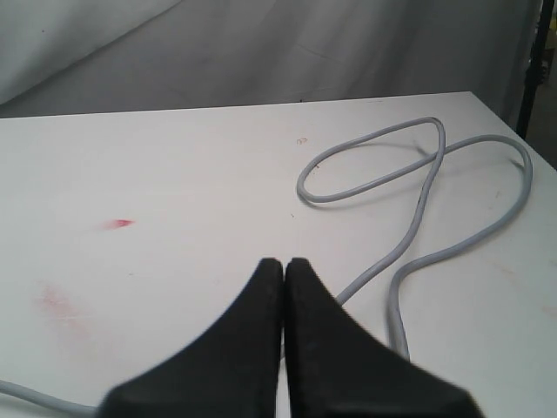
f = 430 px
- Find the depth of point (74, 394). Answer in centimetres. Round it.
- approximately 29 cm
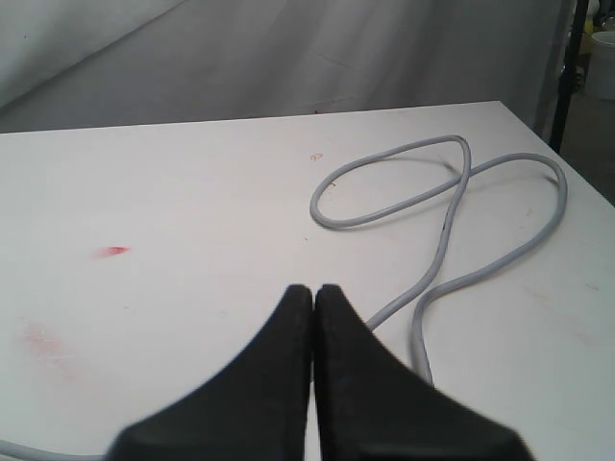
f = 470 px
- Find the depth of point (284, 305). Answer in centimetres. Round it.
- approximately 10 cm
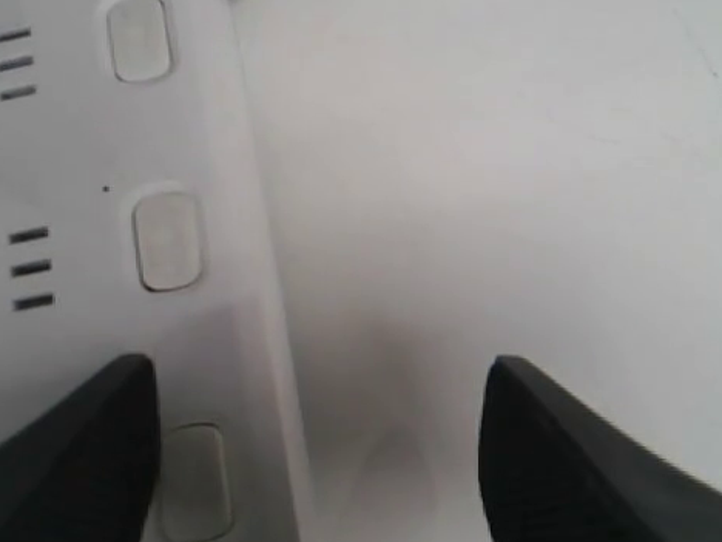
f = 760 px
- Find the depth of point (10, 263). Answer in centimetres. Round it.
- approximately 13 cm
